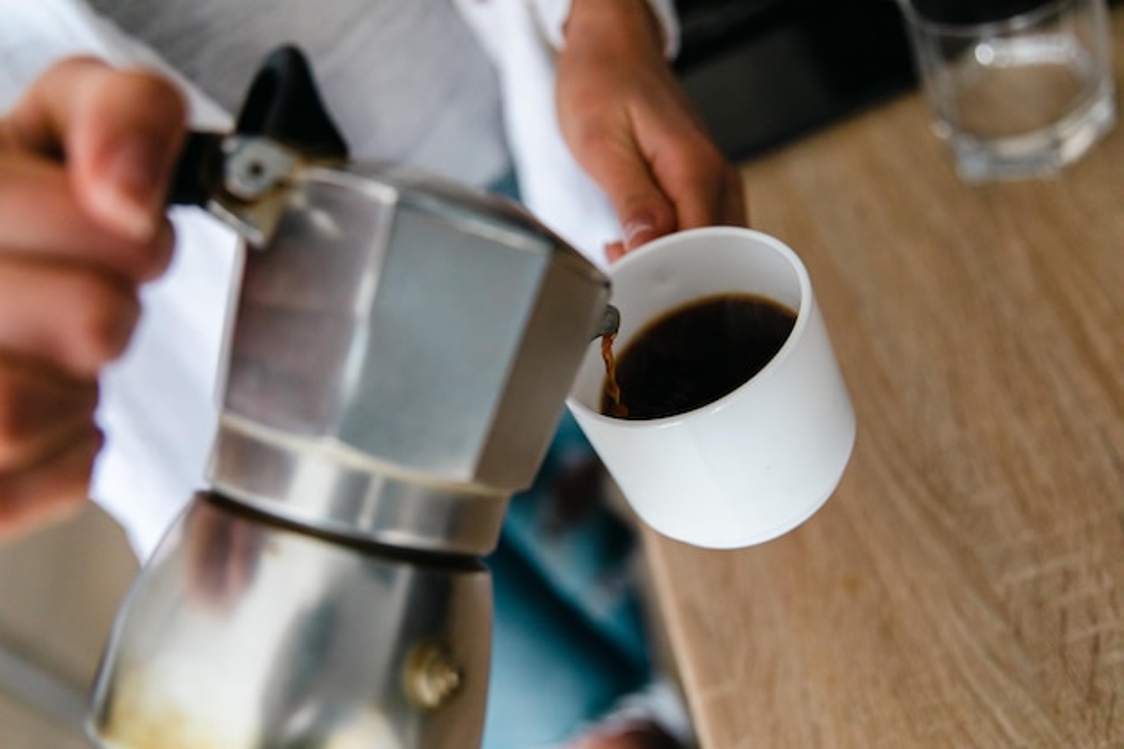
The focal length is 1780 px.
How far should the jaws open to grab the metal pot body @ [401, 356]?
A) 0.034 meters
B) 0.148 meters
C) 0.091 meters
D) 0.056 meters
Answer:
C) 0.091 meters
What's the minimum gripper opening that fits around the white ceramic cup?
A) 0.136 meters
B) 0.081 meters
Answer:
B) 0.081 meters
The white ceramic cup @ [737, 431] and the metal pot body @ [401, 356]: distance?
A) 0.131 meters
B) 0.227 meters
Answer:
A) 0.131 meters
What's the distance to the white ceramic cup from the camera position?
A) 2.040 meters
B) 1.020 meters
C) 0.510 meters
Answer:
C) 0.510 meters
